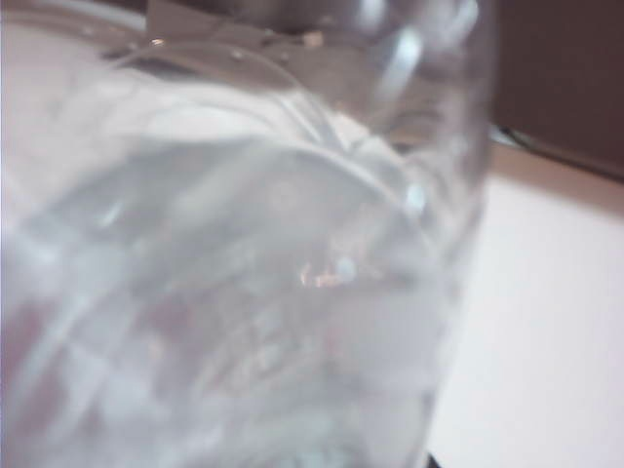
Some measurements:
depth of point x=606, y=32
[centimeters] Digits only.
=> 44.8
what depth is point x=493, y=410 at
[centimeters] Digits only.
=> 21.3
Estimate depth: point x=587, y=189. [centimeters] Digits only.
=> 48.5
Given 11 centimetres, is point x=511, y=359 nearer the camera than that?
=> no
